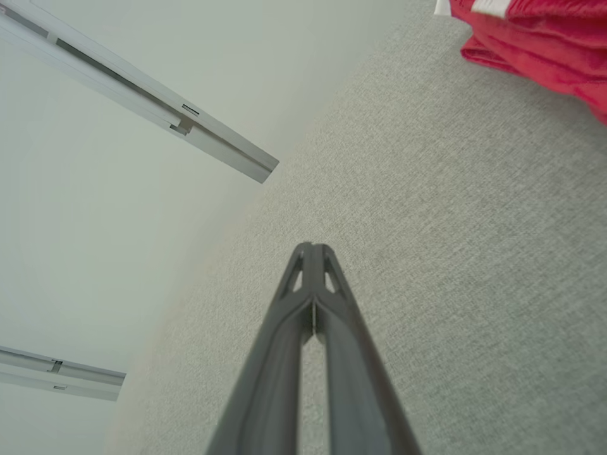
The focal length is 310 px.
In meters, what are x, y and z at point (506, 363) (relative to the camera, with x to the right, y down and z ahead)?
(0.080, 0.054, 0.121)

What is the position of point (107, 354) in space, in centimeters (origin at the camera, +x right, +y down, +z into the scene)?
(-68.4, 44.4, 107.6)

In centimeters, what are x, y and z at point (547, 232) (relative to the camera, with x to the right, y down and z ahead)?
(10.1, 0.2, 12.7)

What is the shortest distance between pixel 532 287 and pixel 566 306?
0.044ft

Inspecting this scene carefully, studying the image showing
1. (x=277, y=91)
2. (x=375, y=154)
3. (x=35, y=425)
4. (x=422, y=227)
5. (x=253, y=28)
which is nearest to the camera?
(x=422, y=227)

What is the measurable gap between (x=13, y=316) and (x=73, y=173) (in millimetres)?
565

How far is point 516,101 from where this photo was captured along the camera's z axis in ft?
0.534

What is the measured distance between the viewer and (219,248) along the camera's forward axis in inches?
17.74

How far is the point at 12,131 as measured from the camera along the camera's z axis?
24.03 inches

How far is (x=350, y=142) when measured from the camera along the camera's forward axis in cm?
27.8

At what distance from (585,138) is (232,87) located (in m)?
0.629

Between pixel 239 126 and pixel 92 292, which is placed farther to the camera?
pixel 92 292

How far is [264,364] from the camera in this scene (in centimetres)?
6.2

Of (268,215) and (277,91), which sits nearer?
(268,215)

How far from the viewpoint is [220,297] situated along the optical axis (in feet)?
1.191

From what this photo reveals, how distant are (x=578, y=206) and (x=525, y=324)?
0.052 meters

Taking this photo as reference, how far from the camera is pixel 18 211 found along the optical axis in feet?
2.345

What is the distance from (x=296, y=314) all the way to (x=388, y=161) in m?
0.175

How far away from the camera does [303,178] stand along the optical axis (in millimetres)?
322

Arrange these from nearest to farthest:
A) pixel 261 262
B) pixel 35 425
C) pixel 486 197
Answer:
pixel 486 197 → pixel 261 262 → pixel 35 425

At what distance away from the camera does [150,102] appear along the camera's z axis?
634mm

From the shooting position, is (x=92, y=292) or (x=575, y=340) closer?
(x=575, y=340)

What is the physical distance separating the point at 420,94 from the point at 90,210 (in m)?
0.805
